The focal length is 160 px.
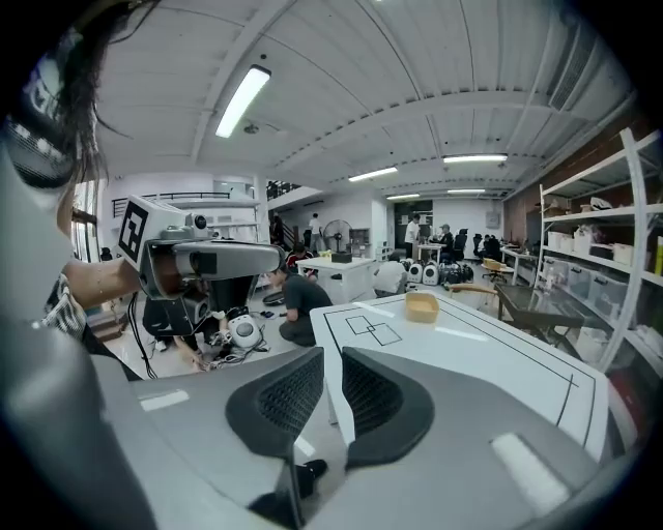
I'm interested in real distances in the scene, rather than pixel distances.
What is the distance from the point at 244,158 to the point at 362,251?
481.7 cm

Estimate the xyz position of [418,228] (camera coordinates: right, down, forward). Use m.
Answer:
(2.597, -1.197, 4.308)

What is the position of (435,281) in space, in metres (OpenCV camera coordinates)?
(2.188, 0.280, 2.950)

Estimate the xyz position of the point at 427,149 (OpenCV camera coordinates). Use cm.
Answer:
(203.5, -253.1, 256.3)

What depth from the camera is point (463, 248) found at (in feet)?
11.949

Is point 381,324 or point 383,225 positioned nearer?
point 381,324

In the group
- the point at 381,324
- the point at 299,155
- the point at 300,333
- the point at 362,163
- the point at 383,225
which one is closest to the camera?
the point at 381,324

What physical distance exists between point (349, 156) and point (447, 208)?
468.6 centimetres

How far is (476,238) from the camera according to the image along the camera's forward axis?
4733mm

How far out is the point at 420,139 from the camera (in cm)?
225.4

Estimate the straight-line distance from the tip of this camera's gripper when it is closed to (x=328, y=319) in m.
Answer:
0.446

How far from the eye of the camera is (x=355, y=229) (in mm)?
5933

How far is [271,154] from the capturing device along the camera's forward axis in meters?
2.857

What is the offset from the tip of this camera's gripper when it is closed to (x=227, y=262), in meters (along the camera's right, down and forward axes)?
(-0.084, -0.058, 0.014)

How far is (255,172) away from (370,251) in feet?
14.987

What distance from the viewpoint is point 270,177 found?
357.1 cm

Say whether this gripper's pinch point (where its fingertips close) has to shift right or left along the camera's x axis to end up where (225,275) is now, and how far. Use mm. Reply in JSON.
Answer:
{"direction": "left", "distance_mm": 87}

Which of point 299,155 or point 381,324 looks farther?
point 299,155

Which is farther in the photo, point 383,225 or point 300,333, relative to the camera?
point 383,225

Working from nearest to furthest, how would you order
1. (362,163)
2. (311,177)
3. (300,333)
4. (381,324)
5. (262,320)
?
(381,324)
(300,333)
(262,320)
(362,163)
(311,177)

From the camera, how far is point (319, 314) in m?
0.572

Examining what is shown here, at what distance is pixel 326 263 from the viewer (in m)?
1.762

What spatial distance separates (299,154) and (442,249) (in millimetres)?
4435

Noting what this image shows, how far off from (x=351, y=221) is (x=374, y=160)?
273.3cm

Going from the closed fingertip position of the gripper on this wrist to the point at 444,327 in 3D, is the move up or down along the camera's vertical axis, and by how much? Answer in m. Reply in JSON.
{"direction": "down", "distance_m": 0.142}

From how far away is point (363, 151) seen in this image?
2931mm

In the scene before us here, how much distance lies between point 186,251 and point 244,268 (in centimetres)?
6.0
